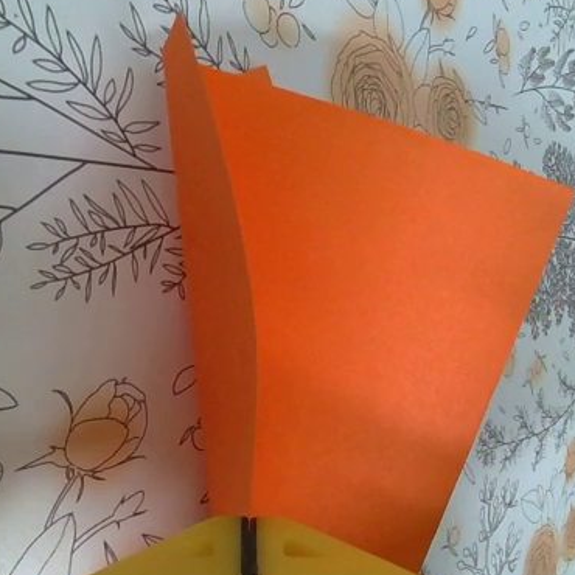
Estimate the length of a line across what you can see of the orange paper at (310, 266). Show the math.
Actual span ≈ 8.6 cm
Edges: (211, 510), (371, 117)
Span in the image = √((371 − 211)² + (510 − 117)²) = 424 px
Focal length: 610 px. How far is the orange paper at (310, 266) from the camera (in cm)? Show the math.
Depth = focal length × actual span / span in the image = 610 × 8.6 / 424 = 12.4 cm
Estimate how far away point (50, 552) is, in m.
0.109
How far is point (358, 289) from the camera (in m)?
0.122
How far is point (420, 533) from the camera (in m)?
0.145
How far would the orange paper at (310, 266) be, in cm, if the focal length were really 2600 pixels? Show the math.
Depth = focal length × actual span / span in the image = 2600 × 8.6 / 424 = 52.7 cm
